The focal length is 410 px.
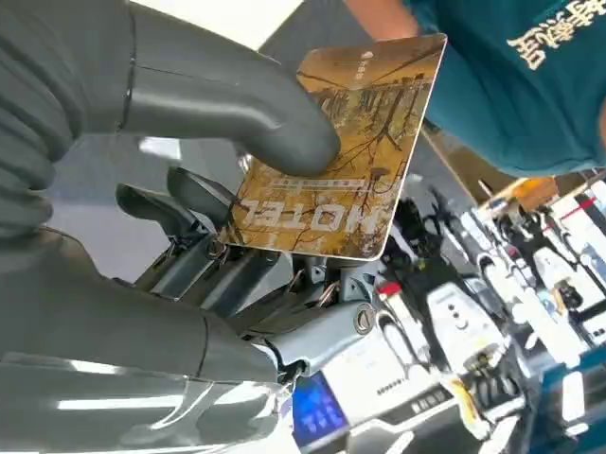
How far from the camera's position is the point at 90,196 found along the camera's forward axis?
70.02 inches

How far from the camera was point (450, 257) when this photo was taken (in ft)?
6.87

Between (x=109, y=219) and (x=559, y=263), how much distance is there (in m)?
3.62

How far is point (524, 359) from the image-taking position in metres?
4.75

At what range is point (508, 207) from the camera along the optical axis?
2.39 m

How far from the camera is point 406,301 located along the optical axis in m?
2.05

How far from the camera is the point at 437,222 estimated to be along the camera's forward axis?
214.1 centimetres

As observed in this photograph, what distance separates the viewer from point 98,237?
6.790 feet

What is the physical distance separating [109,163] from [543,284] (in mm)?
3652

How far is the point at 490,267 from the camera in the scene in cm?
198.8

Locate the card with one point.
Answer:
[345,154]

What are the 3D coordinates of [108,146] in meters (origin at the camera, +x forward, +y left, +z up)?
(1.583, 0.721, 0.302)

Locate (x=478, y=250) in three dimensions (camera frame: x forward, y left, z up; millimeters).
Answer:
(2020, -896, -119)

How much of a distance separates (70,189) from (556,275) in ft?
12.36

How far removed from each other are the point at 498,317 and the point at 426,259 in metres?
0.45
